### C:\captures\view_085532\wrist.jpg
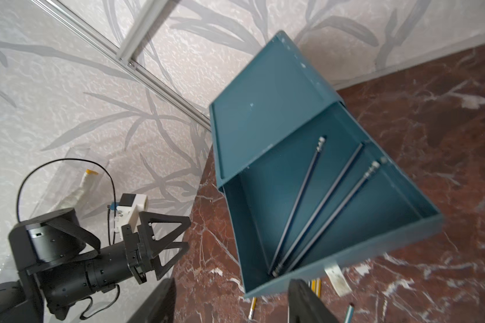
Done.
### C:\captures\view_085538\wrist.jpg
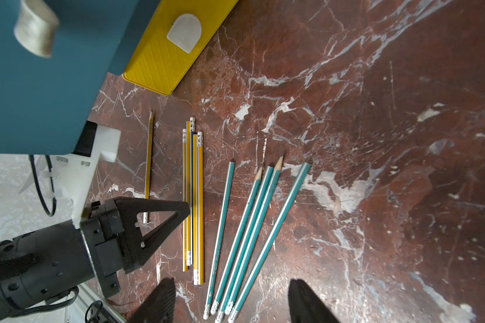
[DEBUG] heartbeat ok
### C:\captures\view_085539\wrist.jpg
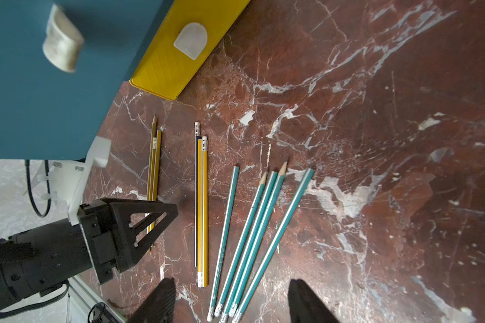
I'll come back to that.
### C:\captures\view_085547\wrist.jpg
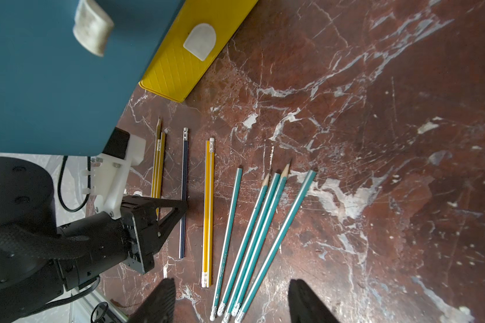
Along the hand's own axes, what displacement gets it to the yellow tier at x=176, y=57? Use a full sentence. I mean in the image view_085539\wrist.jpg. Your fingertips get to the yellow tier at x=176, y=57 if you move the hand 7.3 centimeters to the left, 10.1 centimeters up and 22.7 centimeters forward.
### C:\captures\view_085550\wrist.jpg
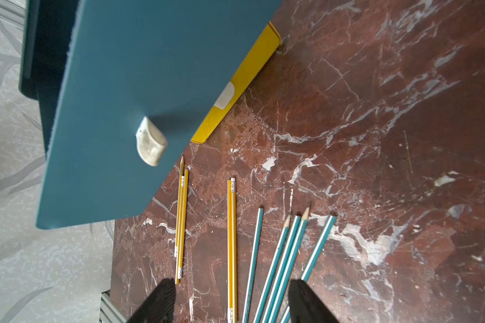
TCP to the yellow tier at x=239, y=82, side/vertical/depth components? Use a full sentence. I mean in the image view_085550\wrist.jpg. The fingertips will meet the yellow tier at x=239, y=82 after a gripper-frame move of 1.0 centimeters to the right, 7.4 centimeters up and 23.6 centimeters forward.
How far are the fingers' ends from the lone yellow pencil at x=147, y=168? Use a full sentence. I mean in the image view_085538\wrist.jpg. The straight-line distance between the gripper tips and the lone yellow pencil at x=147, y=168 is 28.7 centimeters.
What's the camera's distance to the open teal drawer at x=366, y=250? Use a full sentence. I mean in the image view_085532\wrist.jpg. The distance from the camera to the open teal drawer at x=366, y=250 is 16.5 centimeters.
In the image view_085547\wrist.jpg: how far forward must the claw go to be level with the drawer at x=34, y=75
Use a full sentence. Along where the gripper points, the separation between its tips and the drawer at x=34, y=75 is 4.2 centimeters.
